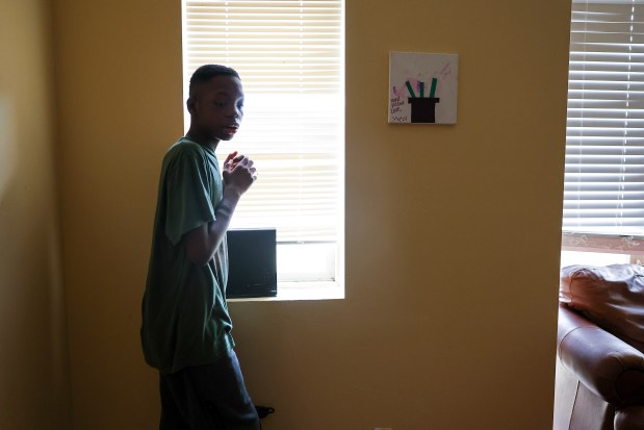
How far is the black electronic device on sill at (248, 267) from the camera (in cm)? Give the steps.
Endpoints: (251, 228), (251, 298)
Real size: about 26.5 cm
Size in the image = 298 - 228 = 70 px
Focal length: about 450 px
Distance = focal length * real size / size in the image = 450 * 26.5 / 70 = 170.4 cm
